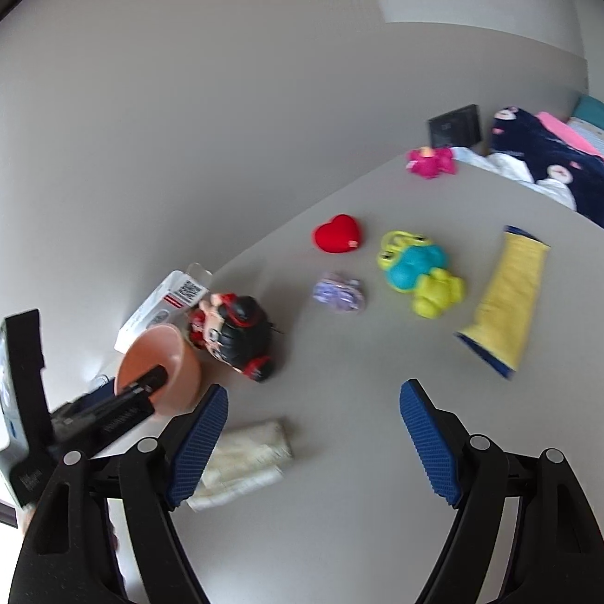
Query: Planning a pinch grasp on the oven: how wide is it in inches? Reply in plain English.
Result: I'd need a view that shows the oven, and this one doesn't.
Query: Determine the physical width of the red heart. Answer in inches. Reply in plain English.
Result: Around 1.9 in, I'd say.
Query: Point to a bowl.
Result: (157,366)
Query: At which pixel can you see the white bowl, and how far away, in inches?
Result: No white bowl in view, so I can't say.
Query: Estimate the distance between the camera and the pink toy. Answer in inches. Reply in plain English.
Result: 11.8 in.
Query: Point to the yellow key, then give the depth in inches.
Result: I can't spot any yellow key.
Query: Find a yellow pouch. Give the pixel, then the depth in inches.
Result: (508,299), 6.8 in
